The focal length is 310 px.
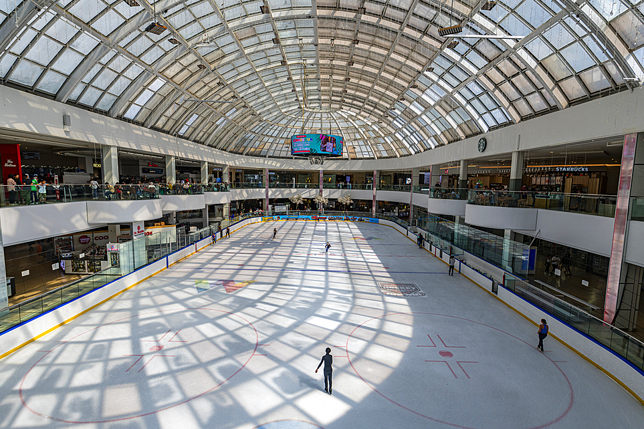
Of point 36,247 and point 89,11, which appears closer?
point 89,11

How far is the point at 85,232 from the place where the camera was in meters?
23.9

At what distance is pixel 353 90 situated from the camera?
32.8 metres

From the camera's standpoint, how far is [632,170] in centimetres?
1112

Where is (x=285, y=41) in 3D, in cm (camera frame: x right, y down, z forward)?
(-261, -1253, 2219)

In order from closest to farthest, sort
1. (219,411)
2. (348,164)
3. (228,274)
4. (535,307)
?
(219,411) → (535,307) → (228,274) → (348,164)

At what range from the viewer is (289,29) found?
2053 cm

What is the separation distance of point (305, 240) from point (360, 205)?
2398 cm

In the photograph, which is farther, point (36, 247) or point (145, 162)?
point (145, 162)

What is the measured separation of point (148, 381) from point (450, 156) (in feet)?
93.0

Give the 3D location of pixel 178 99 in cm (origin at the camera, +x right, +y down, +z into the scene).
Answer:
(-1154, -921, 2453)

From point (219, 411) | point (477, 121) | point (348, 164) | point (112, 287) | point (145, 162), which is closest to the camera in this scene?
point (219, 411)

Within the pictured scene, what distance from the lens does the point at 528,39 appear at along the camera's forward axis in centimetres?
1452

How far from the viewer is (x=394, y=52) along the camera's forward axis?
22.3m

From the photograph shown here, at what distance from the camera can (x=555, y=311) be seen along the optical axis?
1136 cm

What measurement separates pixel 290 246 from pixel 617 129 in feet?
70.3

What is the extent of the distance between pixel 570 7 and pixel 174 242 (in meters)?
24.4

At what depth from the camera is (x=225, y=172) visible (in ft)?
139

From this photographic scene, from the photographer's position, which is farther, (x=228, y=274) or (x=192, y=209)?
(x=192, y=209)

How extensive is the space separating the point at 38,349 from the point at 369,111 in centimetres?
3603

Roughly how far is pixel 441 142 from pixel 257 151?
1125 inches

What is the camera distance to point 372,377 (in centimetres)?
846

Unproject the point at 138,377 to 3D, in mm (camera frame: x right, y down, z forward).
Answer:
(-5002, 4467, 8296)
